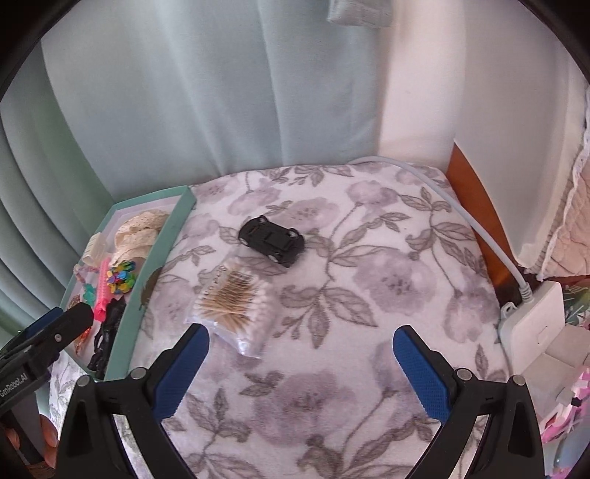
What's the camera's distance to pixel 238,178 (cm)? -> 32.0 cm
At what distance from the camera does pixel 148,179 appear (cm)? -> 33.0 cm
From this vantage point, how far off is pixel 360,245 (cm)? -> 21.9 cm
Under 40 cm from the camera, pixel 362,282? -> yes
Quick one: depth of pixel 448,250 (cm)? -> 19.6 cm
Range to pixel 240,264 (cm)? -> 20.6 cm
